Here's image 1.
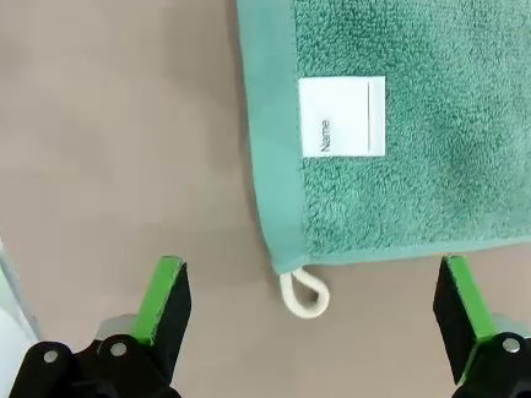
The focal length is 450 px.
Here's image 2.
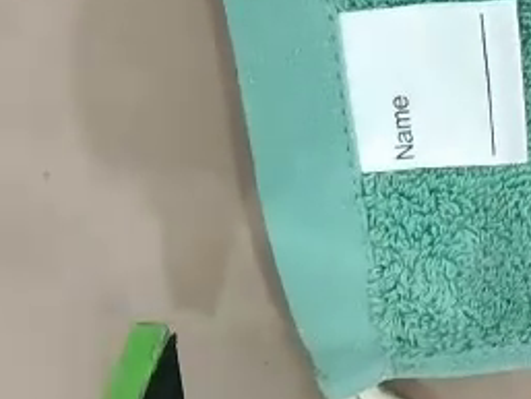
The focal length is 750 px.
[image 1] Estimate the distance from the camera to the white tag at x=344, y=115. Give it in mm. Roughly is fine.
163 mm
